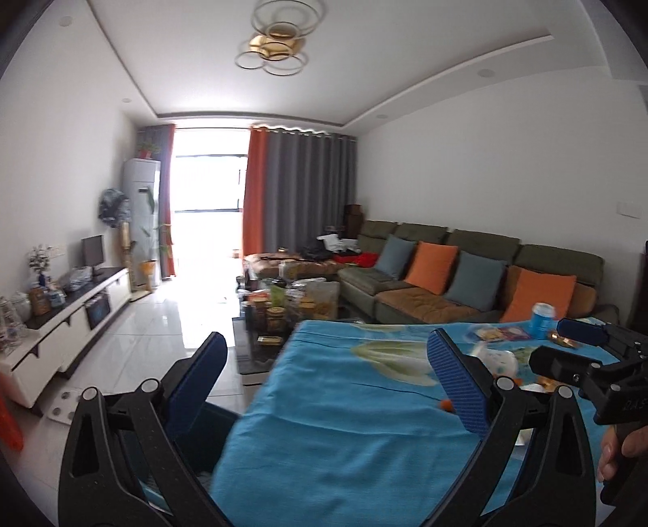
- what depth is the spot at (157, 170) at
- 2.7 m
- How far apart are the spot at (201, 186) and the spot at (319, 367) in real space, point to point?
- 3.8 m
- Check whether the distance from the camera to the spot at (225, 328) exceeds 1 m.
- Yes
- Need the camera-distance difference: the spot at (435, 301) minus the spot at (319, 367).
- 1.3 m
